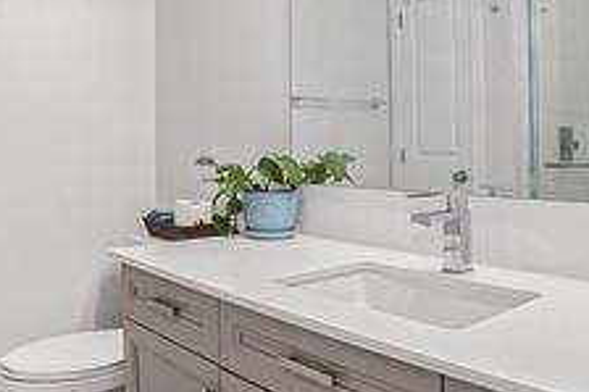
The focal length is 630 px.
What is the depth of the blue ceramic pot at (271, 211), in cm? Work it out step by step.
Edges: (241, 214), (300, 214)
Physical span ≈ 18.2 cm
Span in pixels = 300 − 241 = 59 px
Distance = focal length × physical span / span in pixels = 630 × 18.2 / 59 = 194.3 cm
